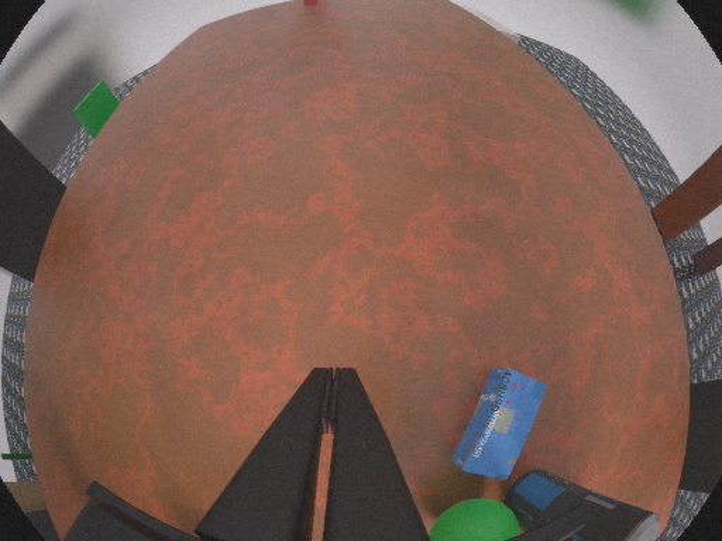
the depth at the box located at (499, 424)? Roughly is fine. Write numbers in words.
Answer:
Fourteen centimetres
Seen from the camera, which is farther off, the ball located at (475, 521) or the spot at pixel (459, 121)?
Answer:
The spot at pixel (459, 121)
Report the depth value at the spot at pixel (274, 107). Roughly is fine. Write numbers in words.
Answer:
Thirty centimetres
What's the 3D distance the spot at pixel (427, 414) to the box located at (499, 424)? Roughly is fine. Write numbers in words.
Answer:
Five centimetres
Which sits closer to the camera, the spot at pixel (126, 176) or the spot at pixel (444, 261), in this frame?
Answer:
The spot at pixel (444, 261)
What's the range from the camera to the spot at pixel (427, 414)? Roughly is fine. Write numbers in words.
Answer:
Seventeen centimetres
